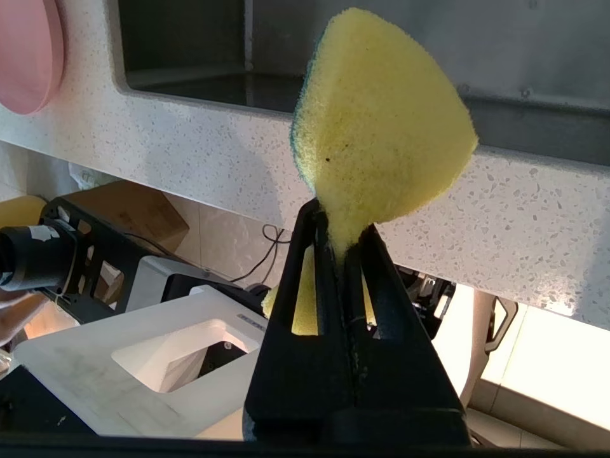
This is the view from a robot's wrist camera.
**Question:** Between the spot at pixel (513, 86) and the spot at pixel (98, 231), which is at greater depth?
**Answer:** The spot at pixel (98, 231) is further.

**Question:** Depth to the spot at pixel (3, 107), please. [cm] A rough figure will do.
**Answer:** Maybe 56 centimeters.

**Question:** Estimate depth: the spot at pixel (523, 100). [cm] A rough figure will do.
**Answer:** Its depth is about 43 centimeters.

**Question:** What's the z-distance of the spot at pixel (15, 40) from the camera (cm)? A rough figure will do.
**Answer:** 49 centimeters.

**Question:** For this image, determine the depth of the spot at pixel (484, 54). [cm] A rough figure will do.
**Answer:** It's roughly 44 centimeters from the lens.

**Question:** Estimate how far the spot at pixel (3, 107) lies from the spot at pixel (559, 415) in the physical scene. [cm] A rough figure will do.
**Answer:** Somewhere around 148 centimeters.

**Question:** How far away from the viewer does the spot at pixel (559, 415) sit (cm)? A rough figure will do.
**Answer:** It's 118 centimeters away.

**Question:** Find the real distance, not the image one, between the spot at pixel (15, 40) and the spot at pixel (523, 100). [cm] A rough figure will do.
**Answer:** It's about 59 centimeters.

